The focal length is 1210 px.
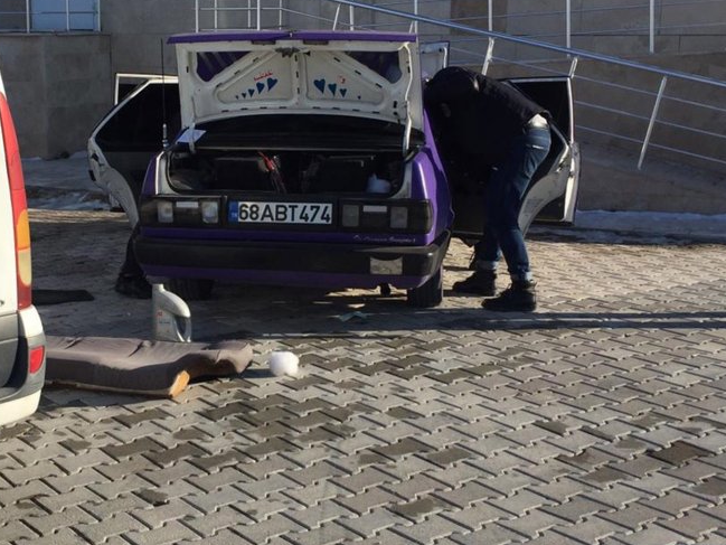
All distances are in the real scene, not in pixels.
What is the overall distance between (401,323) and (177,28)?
381 inches

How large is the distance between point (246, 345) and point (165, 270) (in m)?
1.08

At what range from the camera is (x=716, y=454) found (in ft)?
17.3

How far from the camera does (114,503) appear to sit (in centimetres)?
449

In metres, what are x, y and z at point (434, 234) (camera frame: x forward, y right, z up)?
(7.12, 0.41, 0.22)

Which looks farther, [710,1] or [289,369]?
[710,1]

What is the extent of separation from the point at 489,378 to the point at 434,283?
1.53 m

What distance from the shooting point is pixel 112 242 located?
1010 cm

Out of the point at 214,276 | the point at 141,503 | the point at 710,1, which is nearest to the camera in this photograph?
the point at 141,503

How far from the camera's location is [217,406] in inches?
224

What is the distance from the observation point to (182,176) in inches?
296

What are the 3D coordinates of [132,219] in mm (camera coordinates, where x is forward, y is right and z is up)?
(8036, -1545, 353)

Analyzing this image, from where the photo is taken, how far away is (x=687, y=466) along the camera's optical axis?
202 inches

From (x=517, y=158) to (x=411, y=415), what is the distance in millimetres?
2569

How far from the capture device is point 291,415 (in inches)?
220

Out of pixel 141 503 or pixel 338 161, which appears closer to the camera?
pixel 141 503

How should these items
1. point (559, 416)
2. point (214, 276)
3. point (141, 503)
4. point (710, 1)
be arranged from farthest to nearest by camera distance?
point (710, 1) → point (214, 276) → point (559, 416) → point (141, 503)

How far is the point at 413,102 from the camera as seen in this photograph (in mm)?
7454

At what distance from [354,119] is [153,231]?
1.52m

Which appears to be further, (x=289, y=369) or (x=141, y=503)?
(x=289, y=369)

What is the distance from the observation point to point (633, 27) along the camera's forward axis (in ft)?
47.1

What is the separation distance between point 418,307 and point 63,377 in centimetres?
271

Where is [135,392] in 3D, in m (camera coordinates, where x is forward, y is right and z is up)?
(5.75, -1.09, -0.58)
